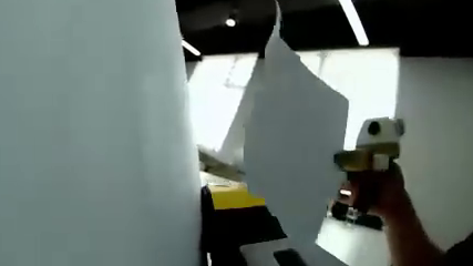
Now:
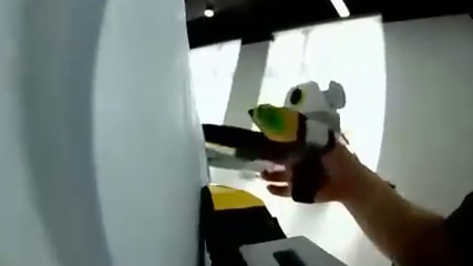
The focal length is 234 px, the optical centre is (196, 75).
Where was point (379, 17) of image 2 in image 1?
[397, 50]
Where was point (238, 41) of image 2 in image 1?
[255, 55]
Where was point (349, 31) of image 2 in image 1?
[366, 60]
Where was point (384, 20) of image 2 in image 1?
[402, 54]
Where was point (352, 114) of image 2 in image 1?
hidden
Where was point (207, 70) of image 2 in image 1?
[219, 80]
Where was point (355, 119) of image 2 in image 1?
hidden
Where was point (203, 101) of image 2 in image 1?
[211, 109]
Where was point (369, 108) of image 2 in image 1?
hidden
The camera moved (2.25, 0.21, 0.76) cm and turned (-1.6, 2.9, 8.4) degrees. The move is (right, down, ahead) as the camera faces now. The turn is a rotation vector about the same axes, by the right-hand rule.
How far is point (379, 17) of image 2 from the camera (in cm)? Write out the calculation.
In image 1: (397, 50)
Lens distortion: too large to triangulate
Estimated depth ≈ 224.3 cm
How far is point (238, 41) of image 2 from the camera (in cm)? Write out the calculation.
In image 1: (255, 55)
Lens distortion: small
Without the rotation = (255, 55) rotated by (1.6, -2.9, -8.4) degrees = (239, 41)
Shift in x = 239 - 238 = 1 px, too small to triangulate
Estimated depth ≈ 410.2 cm
